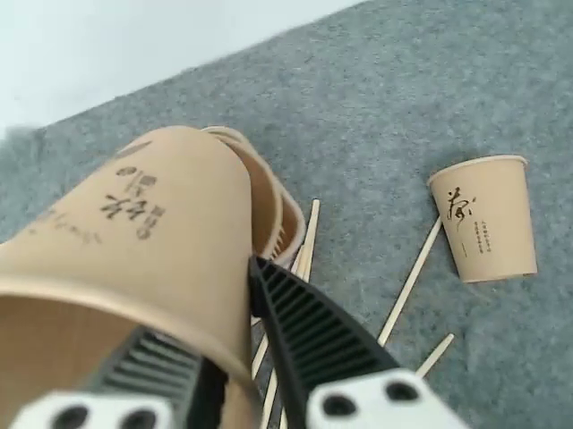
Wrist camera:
Prompt: Longest side of the tan paper cup at pixel column 480, row 194 — how long?
Response: 94 mm

Prompt: camera to the tan paper cup at pixel column 480, row 194 distance pls
Response: 315 mm

